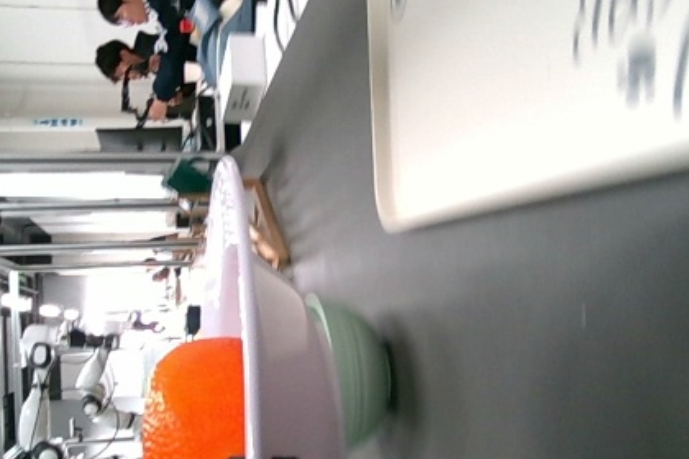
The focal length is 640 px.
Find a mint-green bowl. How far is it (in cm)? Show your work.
Location: (358, 351)
Opposite edges: (339, 304), (375, 429)
Size in pixels = √((375 − 339)² + (429 − 304)²) = 130 px
Real size ≈ 10.4 cm
Distance from the camera = focal length × real size / size in pixels = 640 × 10.4 / 130 = 51.2 cm
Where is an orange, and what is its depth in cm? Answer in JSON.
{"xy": [194, 409], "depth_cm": 19.9}
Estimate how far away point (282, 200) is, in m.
0.96
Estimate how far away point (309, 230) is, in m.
0.79
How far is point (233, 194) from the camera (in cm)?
23.3
